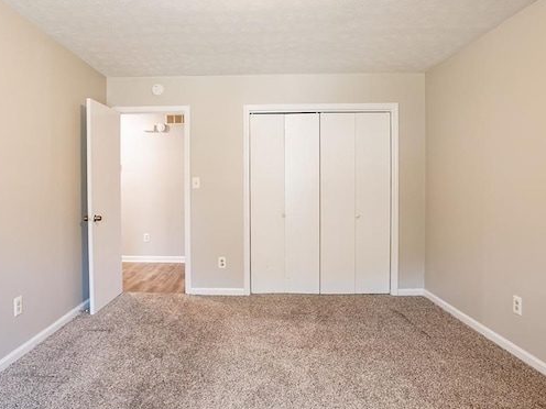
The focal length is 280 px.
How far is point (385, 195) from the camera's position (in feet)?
9.23

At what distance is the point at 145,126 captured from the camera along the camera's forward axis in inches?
164

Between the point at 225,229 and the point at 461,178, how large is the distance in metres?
2.22

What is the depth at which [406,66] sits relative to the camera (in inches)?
100

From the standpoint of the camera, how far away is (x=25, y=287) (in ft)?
6.49

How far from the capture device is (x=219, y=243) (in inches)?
115

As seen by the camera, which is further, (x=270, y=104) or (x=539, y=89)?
(x=270, y=104)

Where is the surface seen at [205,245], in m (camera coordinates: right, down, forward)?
(-0.69, 0.42, 2.93)

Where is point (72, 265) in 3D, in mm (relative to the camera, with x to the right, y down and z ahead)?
(-1705, 517, 2466)

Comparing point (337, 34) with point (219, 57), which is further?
point (219, 57)

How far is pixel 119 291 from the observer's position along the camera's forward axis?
116 inches

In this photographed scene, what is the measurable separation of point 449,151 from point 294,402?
90.1 inches

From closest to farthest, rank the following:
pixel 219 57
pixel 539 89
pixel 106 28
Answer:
1. pixel 539 89
2. pixel 106 28
3. pixel 219 57

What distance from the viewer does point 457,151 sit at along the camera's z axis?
229 cm

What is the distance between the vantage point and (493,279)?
1969mm

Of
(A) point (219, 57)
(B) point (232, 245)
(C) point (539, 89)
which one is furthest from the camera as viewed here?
(B) point (232, 245)

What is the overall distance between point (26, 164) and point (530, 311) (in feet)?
11.2

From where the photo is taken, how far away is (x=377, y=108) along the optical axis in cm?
275

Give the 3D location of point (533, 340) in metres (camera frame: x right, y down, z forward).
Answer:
(1.62, 0.84, 1.68)

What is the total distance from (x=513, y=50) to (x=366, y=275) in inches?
86.0

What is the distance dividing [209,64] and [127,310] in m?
2.35

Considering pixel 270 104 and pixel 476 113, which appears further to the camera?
pixel 270 104

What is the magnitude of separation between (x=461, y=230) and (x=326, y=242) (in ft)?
3.96
